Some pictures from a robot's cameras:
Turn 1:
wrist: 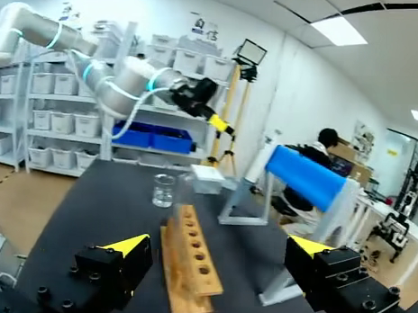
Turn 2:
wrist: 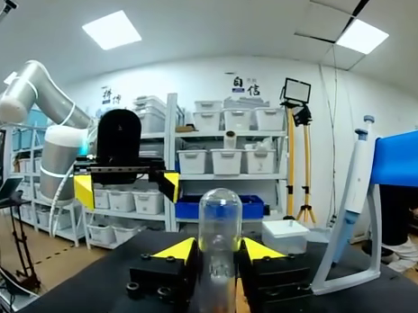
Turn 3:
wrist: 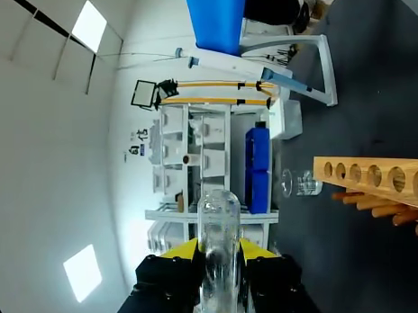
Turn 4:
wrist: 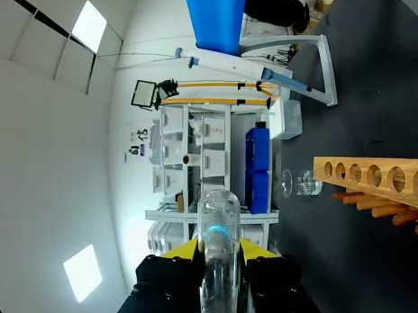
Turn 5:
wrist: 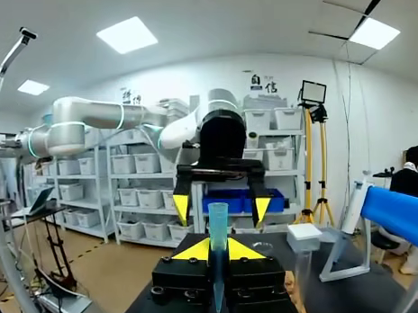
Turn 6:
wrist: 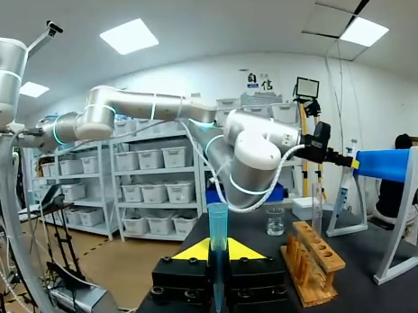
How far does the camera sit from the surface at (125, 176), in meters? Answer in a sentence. In this image, the depth of the surface at (125, 176) is roughly 2.8 meters.
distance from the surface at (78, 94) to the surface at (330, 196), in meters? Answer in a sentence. The distance from the surface at (78, 94) to the surface at (330, 196) is 4.9 meters.
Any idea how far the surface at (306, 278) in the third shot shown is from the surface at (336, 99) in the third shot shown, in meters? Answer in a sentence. Measured point to point, the surface at (306, 278) in the third shot shown and the surface at (336, 99) in the third shot shown are 0.4 meters apart.
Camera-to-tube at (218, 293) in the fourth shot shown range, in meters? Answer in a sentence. The tube at (218, 293) in the fourth shot shown appears at a camera distance of 0.1 meters.
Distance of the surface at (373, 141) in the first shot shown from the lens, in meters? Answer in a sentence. The range from the camera to the surface at (373, 141) in the first shot shown is 3.6 meters.
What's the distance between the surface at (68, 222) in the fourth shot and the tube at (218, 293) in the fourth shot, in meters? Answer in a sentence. From the surface at (68, 222) in the fourth shot to the tube at (218, 293) in the fourth shot it is 2.2 meters.
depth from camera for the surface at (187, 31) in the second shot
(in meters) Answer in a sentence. The surface at (187, 31) in the second shot has a depth from the camera of 1.9 meters.
